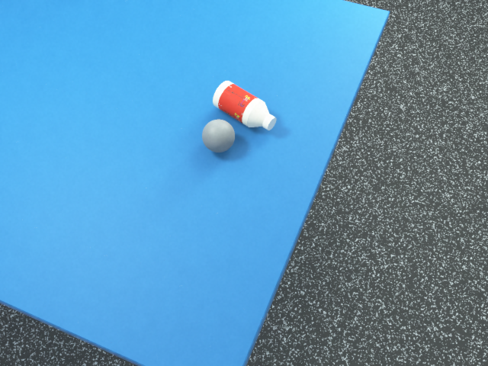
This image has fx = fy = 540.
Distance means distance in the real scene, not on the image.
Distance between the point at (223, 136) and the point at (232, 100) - 0.094 metres
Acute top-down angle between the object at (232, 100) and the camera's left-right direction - 39 degrees
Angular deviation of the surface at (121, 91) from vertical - 90 degrees
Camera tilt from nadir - 31 degrees
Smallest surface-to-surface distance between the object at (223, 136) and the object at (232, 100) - 0.027 metres
